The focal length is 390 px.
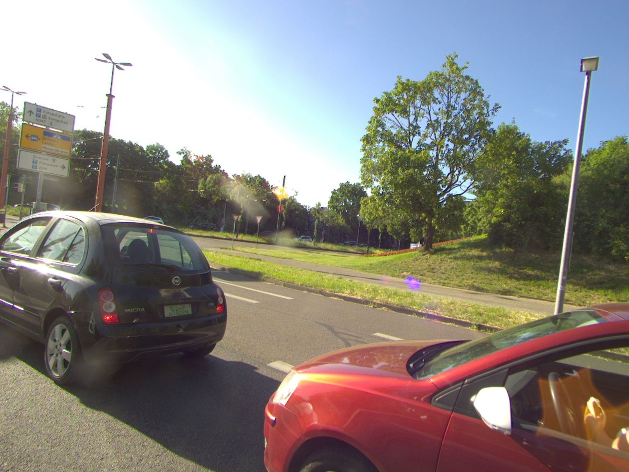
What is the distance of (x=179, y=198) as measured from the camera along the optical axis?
74517 millimetres

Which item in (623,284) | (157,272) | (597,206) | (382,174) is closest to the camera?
(157,272)

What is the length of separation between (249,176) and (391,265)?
28.0 meters

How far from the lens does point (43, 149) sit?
20754 mm

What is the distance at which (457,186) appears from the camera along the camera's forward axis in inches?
973

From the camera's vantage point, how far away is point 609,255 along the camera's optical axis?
17.2m

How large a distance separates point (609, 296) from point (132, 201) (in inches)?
2820

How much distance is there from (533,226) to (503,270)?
317 cm

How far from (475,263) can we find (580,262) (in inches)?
180

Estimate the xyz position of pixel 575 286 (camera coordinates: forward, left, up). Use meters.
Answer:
(15.34, -10.66, -1.98)

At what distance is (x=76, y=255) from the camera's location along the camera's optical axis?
4.31 metres

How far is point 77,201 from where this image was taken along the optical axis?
6880 centimetres

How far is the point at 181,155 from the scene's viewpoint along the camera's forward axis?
250ft

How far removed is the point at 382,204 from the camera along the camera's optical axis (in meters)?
20.6

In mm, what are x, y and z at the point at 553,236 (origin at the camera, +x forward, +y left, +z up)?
(18997, -12030, -52)

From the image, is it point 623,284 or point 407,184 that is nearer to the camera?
point 623,284

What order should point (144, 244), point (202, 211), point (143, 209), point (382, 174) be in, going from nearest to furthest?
point (144, 244) → point (382, 174) → point (143, 209) → point (202, 211)

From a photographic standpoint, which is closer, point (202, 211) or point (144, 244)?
point (144, 244)

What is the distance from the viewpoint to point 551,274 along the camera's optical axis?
16.8 metres

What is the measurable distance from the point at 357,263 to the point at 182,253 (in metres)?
22.8

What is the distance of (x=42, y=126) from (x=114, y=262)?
851 inches

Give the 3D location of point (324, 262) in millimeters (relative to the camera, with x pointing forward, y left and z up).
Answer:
(27749, -733, -1847)

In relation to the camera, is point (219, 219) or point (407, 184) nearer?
point (407, 184)
